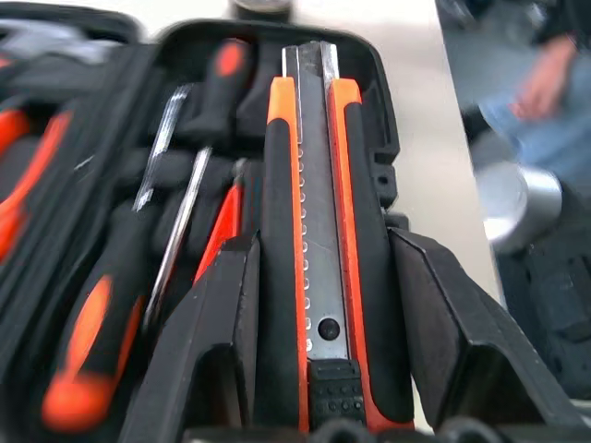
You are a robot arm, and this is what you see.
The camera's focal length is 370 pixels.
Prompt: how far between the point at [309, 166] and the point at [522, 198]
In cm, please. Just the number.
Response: 30.3

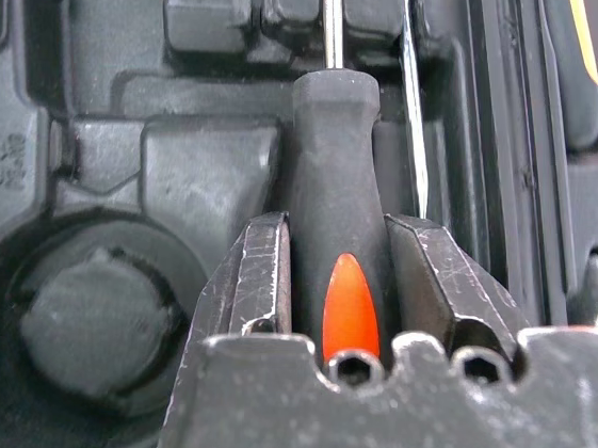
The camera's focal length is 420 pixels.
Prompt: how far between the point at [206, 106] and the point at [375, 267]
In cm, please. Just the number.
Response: 6.3

